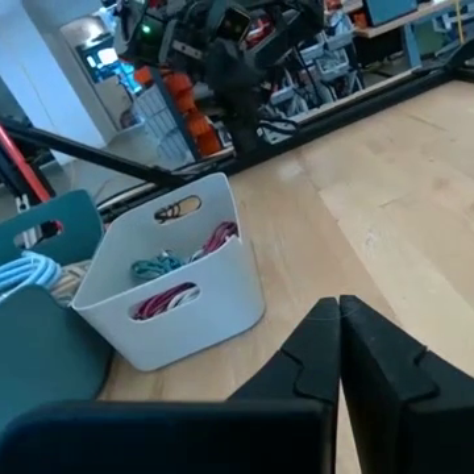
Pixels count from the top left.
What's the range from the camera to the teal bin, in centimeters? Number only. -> 30.4
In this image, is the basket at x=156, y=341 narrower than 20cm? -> Yep
